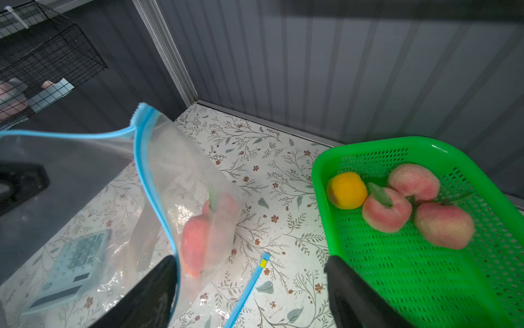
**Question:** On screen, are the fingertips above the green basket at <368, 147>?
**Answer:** no

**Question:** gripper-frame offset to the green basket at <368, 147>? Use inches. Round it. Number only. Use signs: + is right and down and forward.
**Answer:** (9, 2, 11)

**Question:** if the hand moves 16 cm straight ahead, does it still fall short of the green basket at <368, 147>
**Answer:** yes

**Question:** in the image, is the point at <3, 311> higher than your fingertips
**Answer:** no

